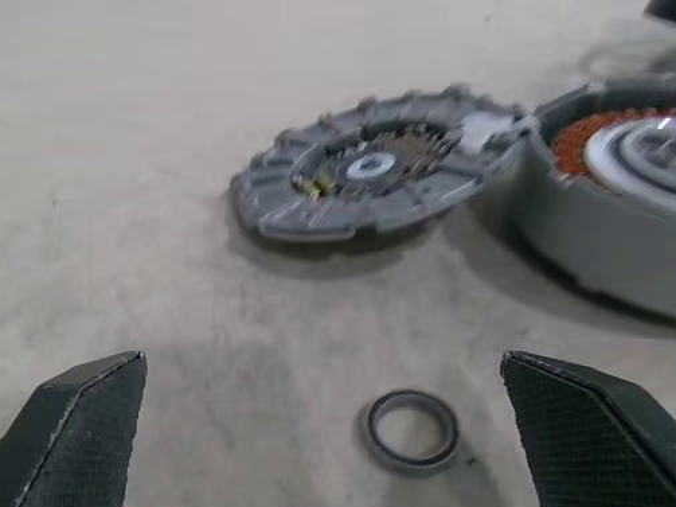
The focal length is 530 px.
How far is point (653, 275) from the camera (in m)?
0.124
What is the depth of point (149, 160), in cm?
20.8
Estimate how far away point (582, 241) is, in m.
0.133
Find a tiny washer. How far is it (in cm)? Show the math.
Position in the image: (395, 400)
Opposite edges: (366, 423), (456, 438)
Span in pixels = √((456 - 366)² + (438 - 423)²) = 91 px
Physical span ≈ 1.9 cm
Depth = focal length × physical span / span in pixels = 530 × 1.9 / 91 = 11.1 cm
